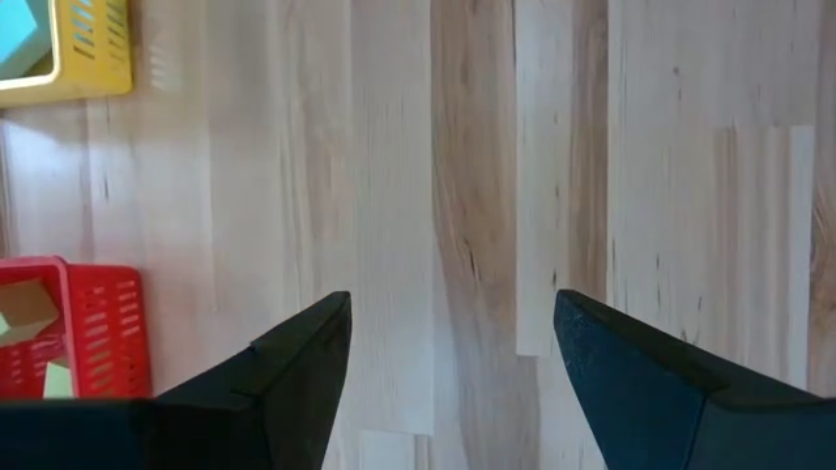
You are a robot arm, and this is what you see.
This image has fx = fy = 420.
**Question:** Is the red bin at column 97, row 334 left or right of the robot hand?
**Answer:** left

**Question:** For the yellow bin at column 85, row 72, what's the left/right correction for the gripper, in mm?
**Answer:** 189 millimetres to the left

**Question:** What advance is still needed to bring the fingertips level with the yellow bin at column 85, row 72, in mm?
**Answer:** 142 millimetres

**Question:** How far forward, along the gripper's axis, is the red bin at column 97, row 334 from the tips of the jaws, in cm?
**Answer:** 9.8 centimetres

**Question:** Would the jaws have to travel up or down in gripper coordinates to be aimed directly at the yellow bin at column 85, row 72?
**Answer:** up

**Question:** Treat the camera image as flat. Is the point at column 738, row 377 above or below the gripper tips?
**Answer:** below

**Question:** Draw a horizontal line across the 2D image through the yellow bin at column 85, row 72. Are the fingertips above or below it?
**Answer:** below

